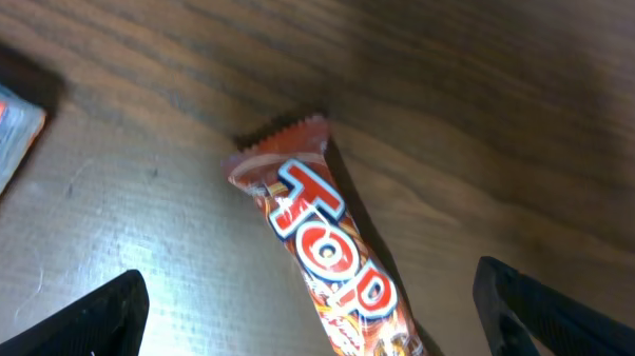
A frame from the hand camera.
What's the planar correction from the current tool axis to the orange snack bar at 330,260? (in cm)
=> Aligning the claw with the orange snack bar at 330,260 in gripper coordinates takes 1.3 cm right and 3.1 cm down.
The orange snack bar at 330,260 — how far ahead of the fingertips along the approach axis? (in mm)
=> The orange snack bar at 330,260 is 52 mm ahead.
